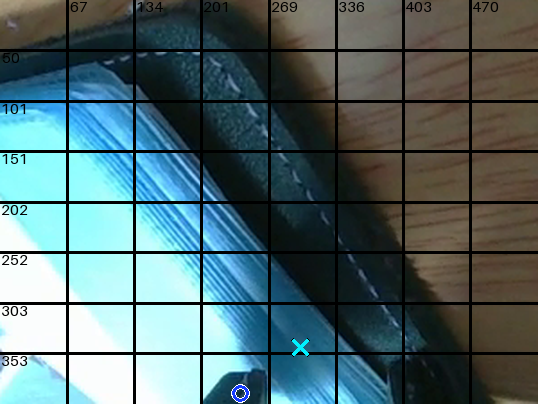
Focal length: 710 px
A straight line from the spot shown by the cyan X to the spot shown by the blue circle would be 9 millimetres long.
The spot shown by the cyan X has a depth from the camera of 89 millimetres.
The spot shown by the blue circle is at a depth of 86 millimetres.
